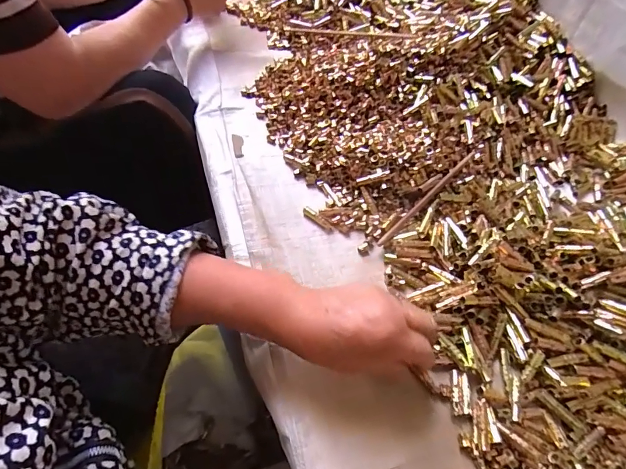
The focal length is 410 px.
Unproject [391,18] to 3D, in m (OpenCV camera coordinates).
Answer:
(0.147, -0.404, 0.777)

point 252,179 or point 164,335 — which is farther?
point 252,179

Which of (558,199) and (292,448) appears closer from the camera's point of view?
(292,448)

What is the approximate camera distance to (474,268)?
1.365 ft

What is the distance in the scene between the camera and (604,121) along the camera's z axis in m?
0.630

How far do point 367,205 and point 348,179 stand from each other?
0.133 feet

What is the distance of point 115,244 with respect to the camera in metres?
0.321

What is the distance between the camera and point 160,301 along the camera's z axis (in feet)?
1.025

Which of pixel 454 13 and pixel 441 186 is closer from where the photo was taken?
pixel 441 186

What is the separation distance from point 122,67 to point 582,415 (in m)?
0.633

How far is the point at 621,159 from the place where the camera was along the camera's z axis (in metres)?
0.590

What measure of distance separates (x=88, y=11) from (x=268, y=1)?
0.342m

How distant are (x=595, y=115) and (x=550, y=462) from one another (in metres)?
0.532

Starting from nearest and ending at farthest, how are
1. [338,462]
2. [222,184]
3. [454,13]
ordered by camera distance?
[338,462]
[222,184]
[454,13]

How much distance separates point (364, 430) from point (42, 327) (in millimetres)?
279

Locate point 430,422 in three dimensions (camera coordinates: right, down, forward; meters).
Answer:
(0.099, 0.158, 0.346)

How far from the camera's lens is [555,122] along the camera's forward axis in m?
0.624

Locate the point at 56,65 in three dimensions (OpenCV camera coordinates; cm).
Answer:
(-30.0, -19.8, 48.2)

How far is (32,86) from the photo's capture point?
488mm

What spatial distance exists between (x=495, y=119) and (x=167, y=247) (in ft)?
1.641

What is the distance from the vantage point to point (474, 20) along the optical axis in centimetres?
65.9

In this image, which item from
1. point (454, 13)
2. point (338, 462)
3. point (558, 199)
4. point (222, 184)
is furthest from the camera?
point (454, 13)

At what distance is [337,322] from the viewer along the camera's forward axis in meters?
0.313
